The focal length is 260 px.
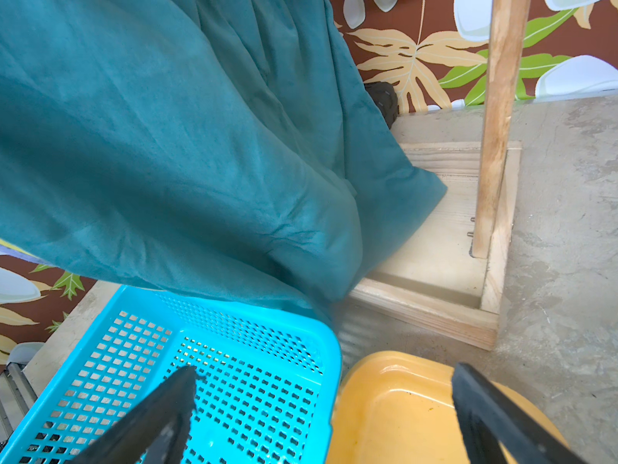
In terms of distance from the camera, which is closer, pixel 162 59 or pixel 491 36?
pixel 162 59

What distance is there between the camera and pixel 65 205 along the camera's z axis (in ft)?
0.413

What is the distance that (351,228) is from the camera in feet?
0.745

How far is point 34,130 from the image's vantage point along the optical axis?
116 millimetres

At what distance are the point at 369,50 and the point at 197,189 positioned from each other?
493 millimetres

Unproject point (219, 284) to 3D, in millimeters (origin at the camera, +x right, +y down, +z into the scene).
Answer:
(-66, 36, 197)

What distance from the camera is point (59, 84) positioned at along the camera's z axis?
10.3cm

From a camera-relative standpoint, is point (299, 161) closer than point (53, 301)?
Yes

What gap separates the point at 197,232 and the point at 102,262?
0.180 feet

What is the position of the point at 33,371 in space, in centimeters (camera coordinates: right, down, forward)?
(-54.9, 25.8, 55.0)

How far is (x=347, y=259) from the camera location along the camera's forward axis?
0.246 m

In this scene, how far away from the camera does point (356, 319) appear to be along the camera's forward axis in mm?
322

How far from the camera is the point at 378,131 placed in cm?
35.5

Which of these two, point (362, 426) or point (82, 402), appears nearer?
point (362, 426)

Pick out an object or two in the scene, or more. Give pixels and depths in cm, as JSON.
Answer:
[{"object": "yellow tray", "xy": [394, 401], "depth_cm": 25.5}, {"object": "blue basket", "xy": [234, 361], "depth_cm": 36.7}]

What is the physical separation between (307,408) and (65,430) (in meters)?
0.307

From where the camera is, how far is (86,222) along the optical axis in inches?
5.21

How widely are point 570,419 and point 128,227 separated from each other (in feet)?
1.143
